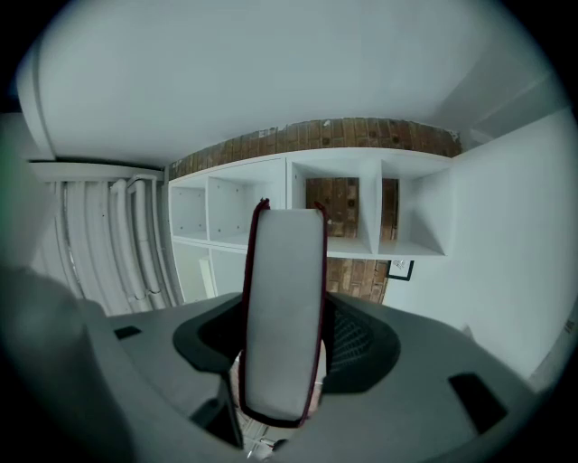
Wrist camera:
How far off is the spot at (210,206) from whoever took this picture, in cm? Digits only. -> 50.5
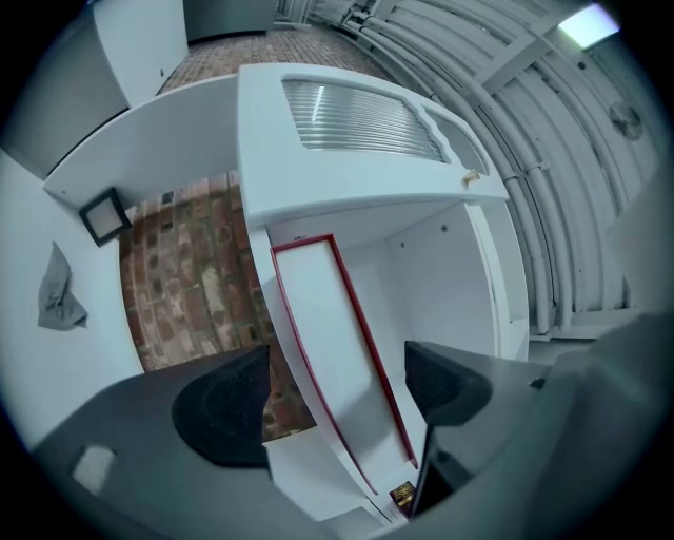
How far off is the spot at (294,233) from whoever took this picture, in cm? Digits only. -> 16.4
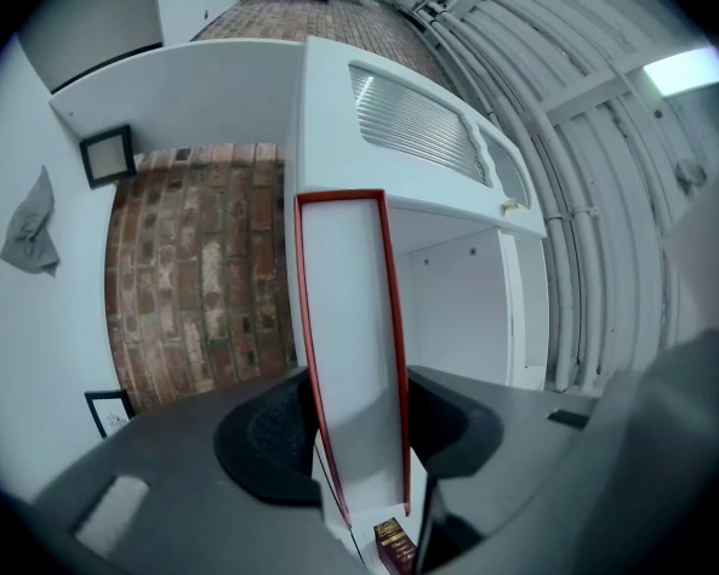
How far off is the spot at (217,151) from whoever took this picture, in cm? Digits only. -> 34.1
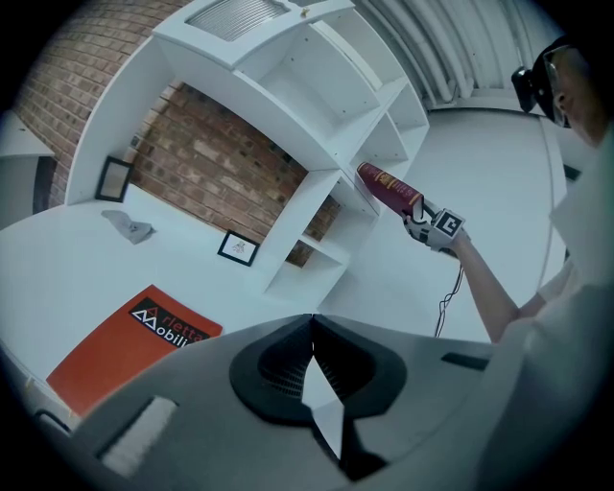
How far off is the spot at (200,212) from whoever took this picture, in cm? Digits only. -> 53.8
